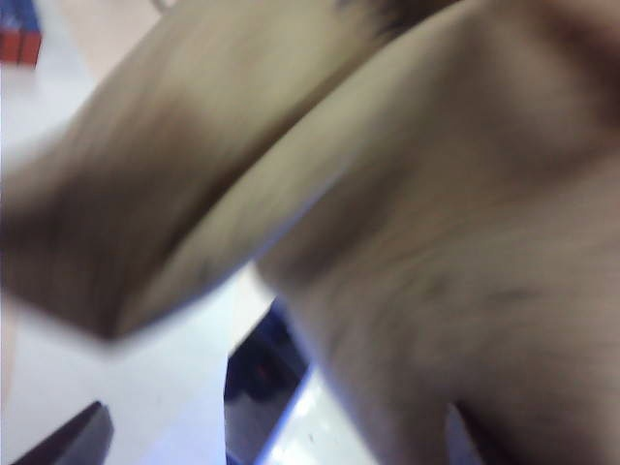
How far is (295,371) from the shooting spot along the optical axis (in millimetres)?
1435

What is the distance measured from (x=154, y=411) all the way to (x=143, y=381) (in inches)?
1.33

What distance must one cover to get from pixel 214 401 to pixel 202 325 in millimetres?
90

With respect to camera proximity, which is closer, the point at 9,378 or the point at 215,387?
the point at 9,378

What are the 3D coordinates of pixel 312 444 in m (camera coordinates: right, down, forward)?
(-0.007, 0.271, 0.568)

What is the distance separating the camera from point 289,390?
138.7 cm

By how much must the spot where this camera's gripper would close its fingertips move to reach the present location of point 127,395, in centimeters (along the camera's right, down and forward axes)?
(-19.2, 13.3, 37.2)

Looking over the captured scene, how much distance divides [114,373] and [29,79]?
1.194 feet

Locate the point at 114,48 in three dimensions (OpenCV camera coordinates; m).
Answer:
(-0.284, -0.258, 0.617)

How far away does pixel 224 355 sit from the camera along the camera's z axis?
545mm

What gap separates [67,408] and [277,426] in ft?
0.80

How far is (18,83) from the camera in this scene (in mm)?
521

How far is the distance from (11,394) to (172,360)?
0.15 meters

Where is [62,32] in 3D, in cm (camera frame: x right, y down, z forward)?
(-33.6, -26.4, 57.8)

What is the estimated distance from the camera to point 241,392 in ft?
4.24

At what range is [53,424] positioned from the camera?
42.0 centimetres

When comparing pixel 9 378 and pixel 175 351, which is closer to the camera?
pixel 9 378

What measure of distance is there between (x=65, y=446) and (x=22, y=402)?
423mm

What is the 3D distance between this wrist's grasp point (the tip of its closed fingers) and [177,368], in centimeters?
45.5

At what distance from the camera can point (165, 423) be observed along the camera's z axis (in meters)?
0.48

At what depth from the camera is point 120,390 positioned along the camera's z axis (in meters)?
0.46

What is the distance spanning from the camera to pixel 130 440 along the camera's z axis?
45.3 cm
